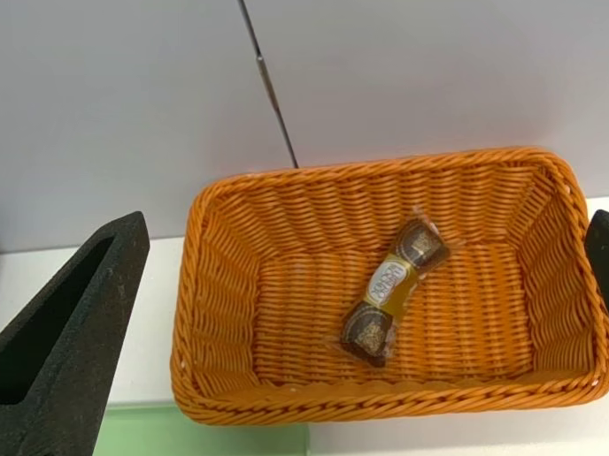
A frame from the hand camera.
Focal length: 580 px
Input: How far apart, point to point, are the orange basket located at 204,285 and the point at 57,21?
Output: About 20.4cm
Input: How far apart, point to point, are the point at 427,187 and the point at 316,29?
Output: About 16.1cm
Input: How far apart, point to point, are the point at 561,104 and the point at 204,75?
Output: About 25.0cm
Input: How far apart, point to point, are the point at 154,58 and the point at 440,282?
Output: About 27.8cm
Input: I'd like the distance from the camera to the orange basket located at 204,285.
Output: About 44.1cm
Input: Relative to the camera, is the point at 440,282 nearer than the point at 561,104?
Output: No
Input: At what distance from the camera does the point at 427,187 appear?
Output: About 45.4cm
